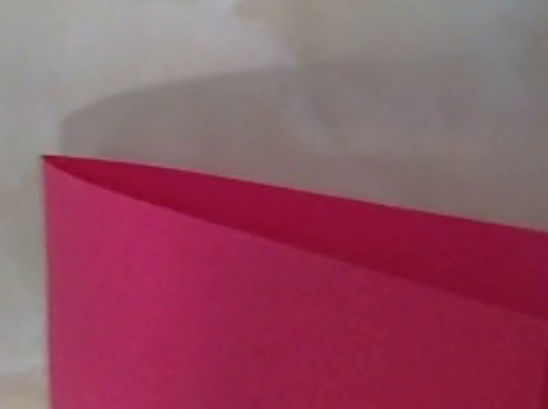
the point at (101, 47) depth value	13.3 cm.
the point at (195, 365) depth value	11.9 cm.
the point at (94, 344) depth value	13.5 cm.
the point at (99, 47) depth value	13.3 cm.
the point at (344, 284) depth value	10.2 cm.
